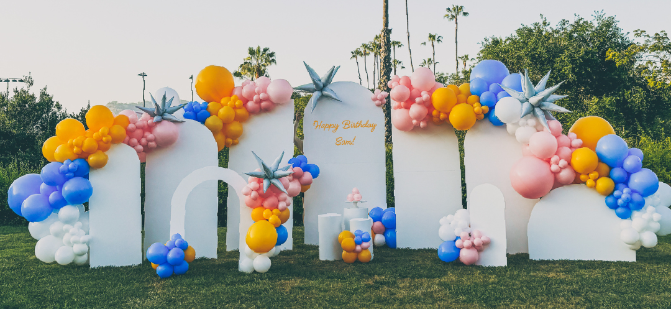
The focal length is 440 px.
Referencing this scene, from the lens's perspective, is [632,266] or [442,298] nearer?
[442,298]

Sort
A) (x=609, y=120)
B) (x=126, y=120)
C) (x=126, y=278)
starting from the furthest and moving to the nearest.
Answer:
(x=609, y=120), (x=126, y=120), (x=126, y=278)

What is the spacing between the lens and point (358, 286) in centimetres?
462

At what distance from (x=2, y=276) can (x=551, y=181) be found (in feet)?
22.3

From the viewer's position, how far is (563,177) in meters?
5.68

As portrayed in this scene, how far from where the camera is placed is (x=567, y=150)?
18.8 feet

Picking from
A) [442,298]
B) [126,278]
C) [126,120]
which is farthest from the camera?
[126,120]

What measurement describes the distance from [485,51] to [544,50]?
3055 millimetres

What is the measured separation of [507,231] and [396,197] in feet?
5.64

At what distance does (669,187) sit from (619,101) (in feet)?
38.7

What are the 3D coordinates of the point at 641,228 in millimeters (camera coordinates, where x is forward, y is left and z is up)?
(5414, -3731, -902)

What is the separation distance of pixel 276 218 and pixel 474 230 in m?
2.44

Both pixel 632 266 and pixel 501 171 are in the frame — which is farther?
pixel 501 171

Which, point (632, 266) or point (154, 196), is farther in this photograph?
point (154, 196)

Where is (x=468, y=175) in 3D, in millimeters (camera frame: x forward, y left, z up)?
(6688, -1998, -318)

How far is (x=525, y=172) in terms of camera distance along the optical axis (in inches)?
225

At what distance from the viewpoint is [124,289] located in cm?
459

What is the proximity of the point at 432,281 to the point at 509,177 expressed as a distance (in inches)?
95.1

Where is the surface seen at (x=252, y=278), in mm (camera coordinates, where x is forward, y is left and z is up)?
(5008, 935, -1394)

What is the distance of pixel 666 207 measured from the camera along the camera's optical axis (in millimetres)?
5691

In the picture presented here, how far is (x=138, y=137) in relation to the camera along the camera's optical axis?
608 cm

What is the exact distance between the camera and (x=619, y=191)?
5547mm

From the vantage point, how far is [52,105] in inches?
732
